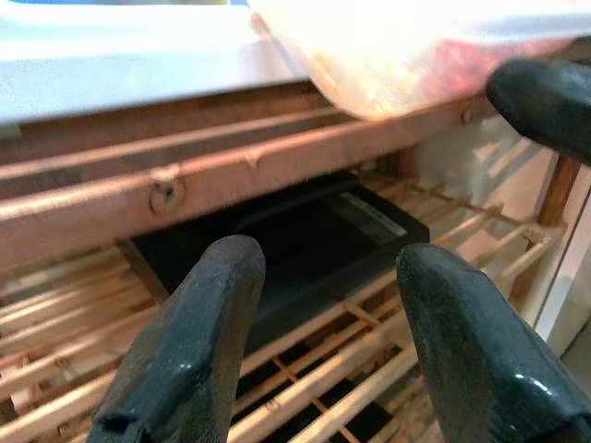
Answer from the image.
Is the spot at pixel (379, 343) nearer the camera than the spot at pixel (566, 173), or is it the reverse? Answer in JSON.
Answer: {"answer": "spot at pixel (379, 343)"}
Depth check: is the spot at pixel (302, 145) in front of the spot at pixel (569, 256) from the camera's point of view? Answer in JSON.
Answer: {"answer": true}
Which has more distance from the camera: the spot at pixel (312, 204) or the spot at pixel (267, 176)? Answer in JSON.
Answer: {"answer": "spot at pixel (312, 204)"}
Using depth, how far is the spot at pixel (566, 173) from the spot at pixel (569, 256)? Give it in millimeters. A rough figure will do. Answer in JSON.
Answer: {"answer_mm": 112}
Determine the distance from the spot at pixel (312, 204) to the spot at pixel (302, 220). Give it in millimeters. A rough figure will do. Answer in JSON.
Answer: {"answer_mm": 35}
